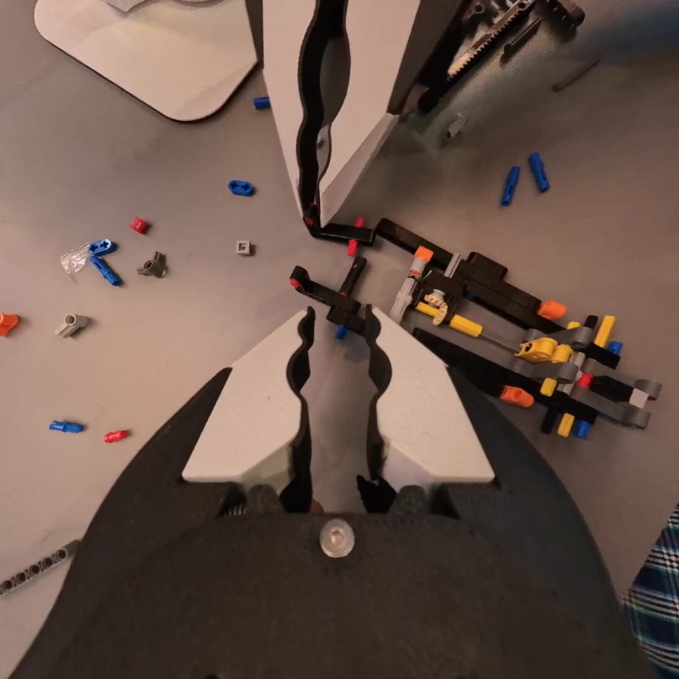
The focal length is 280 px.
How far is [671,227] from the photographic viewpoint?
168mm

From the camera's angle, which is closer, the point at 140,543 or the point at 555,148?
the point at 140,543

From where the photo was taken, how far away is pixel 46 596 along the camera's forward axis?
15.8cm

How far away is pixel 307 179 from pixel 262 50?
0.165 ft

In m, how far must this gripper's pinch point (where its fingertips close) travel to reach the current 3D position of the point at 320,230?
0.054

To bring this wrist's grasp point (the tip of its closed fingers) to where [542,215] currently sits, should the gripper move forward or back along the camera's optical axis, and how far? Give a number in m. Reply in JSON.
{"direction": "forward", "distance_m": 0.022}

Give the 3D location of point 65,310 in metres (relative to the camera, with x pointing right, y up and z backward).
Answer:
(-0.172, 0.018, -0.180)

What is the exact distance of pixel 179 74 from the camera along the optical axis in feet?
0.636

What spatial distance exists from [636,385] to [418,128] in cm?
19.4

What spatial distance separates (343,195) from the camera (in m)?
0.146

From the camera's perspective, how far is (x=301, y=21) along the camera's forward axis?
0.108 metres

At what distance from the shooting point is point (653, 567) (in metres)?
0.146

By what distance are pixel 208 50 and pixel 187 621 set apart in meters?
0.292

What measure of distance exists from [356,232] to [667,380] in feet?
0.630

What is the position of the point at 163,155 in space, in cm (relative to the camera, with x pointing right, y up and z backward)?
(-11.8, 12.4, -19.1)

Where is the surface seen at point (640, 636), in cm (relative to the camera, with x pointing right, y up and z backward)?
(14.8, -14.6, -14.0)

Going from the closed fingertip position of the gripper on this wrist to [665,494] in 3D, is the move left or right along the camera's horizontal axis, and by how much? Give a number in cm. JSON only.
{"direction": "right", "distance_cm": 17.2}

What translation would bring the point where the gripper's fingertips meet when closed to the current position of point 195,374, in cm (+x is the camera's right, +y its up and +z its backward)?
(-8.7, -3.7, -1.9)

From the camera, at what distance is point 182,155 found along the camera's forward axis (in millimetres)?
190

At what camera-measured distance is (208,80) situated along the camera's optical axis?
192 mm

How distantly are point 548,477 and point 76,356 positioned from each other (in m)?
0.237

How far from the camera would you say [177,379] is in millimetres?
171

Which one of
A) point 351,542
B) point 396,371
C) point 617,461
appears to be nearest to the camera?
point 351,542

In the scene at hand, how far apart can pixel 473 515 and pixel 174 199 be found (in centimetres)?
22.5

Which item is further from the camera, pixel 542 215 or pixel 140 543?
pixel 542 215

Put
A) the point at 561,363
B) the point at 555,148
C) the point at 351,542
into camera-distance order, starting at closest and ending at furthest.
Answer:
the point at 351,542 → the point at 561,363 → the point at 555,148

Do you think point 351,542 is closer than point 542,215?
Yes
